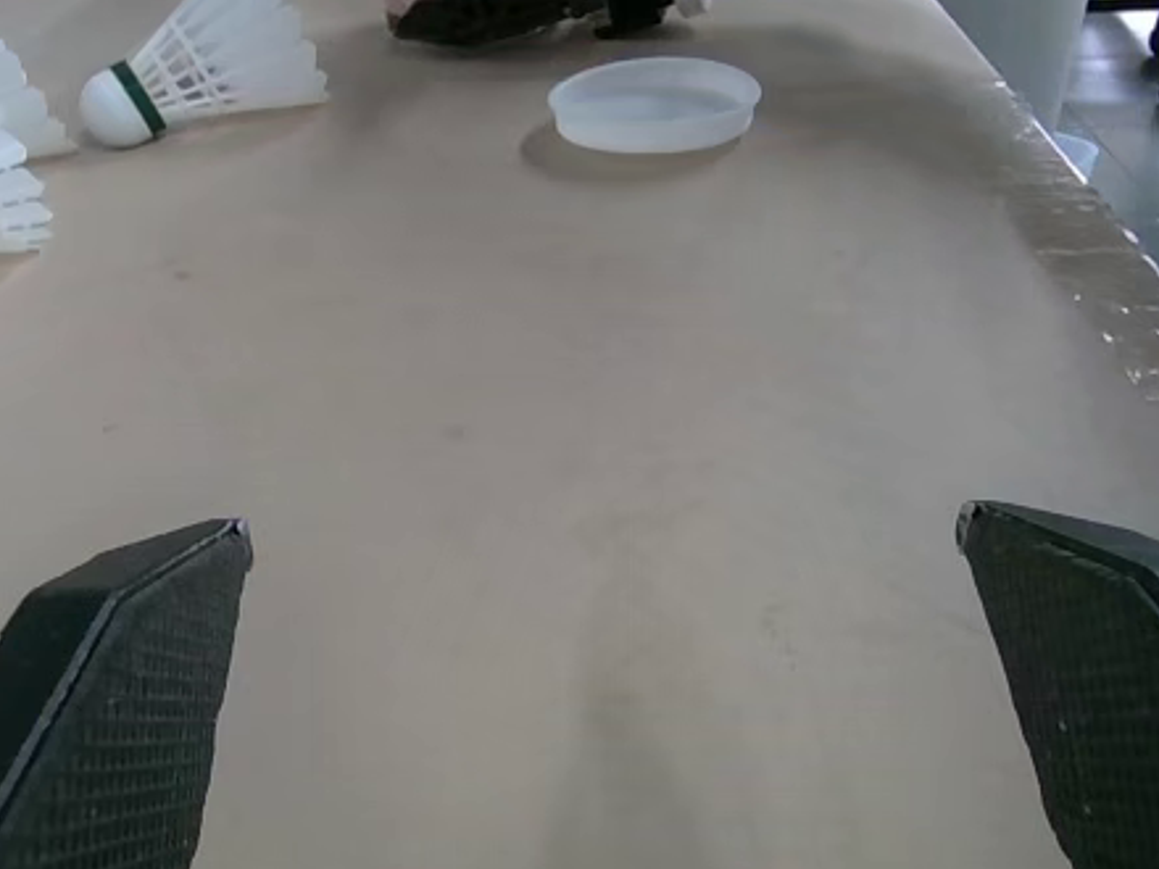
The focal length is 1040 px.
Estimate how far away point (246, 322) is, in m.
0.26
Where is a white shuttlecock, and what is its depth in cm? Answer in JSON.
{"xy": [233, 53], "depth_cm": 35.5}
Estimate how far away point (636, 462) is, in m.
0.21
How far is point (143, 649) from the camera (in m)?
0.08
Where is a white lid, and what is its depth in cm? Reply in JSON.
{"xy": [654, 104], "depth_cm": 35.7}
